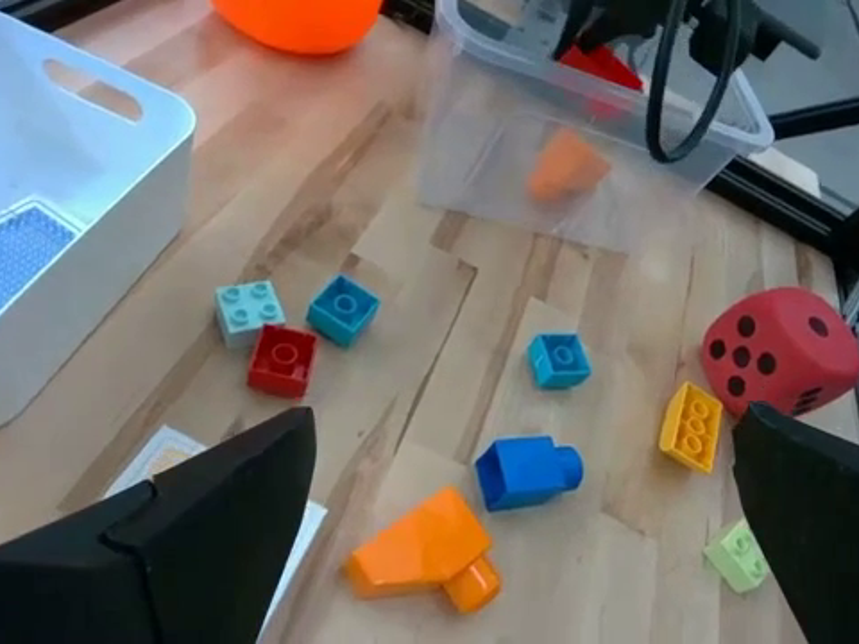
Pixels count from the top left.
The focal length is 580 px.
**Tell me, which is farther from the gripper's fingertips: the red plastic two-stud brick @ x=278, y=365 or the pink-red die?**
pink-red die

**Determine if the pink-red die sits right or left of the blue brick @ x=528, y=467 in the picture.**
right

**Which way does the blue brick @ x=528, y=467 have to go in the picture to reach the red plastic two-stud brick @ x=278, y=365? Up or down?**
up

